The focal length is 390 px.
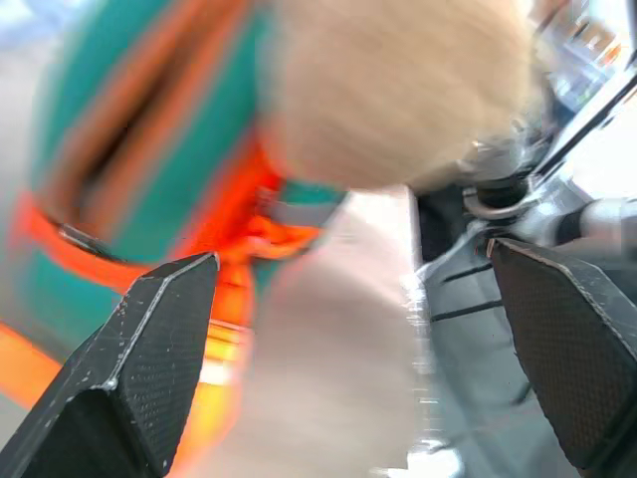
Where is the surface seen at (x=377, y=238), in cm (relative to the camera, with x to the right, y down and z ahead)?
(7.8, -0.3, 52.0)

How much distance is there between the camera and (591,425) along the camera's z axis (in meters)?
0.06

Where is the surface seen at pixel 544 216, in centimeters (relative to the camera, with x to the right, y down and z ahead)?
(23.2, -2.5, 39.9)

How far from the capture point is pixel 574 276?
0.236 ft

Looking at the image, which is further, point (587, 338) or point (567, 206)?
point (567, 206)

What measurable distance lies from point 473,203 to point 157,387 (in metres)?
0.40

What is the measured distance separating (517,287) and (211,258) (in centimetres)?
7.3

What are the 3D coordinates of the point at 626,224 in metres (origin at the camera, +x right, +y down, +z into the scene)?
(0.271, -0.014, 0.341)

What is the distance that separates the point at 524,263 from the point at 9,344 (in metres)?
0.25

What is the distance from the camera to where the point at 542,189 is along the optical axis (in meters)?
0.42

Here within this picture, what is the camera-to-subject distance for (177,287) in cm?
7.6

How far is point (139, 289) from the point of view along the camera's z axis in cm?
7.2

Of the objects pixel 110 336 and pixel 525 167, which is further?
pixel 525 167

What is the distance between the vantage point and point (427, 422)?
1.076ft

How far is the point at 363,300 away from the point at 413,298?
84mm

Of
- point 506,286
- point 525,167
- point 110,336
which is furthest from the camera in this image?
point 525,167

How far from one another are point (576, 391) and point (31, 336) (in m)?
0.26

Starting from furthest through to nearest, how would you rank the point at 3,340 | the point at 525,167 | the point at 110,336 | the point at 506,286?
the point at 525,167 → the point at 3,340 → the point at 506,286 → the point at 110,336

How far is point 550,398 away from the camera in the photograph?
0.248ft

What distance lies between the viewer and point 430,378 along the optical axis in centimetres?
37.2

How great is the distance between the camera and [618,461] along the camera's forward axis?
0.207 feet

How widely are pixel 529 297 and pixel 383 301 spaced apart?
34.6 centimetres

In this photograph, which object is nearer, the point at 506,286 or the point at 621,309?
the point at 621,309
